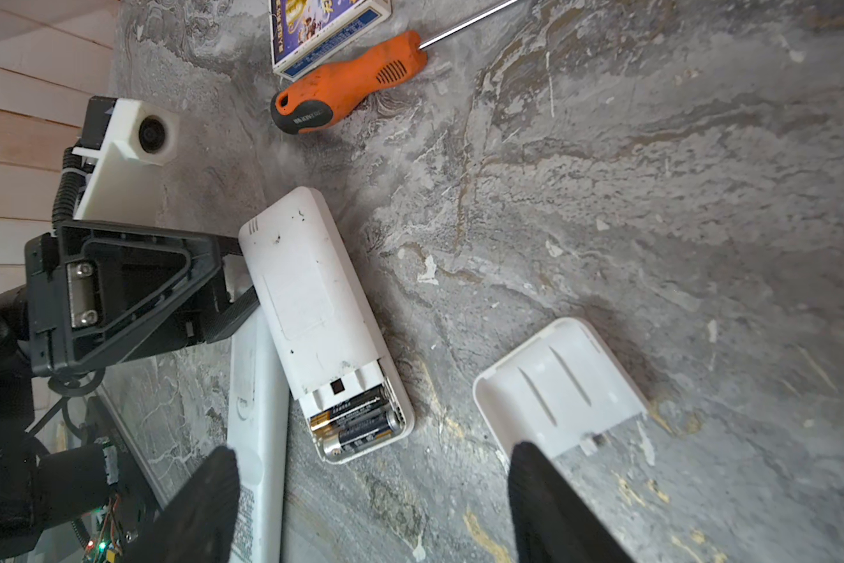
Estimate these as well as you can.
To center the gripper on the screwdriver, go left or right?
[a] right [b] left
[b]
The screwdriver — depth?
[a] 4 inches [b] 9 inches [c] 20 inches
[b]
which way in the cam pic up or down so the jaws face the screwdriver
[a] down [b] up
[b]
